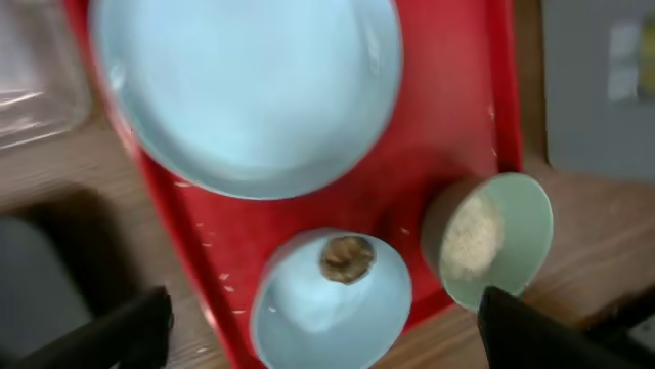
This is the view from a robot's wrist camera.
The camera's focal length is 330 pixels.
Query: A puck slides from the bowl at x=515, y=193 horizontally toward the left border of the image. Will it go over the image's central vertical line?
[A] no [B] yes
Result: B
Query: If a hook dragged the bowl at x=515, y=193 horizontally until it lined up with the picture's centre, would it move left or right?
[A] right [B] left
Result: B
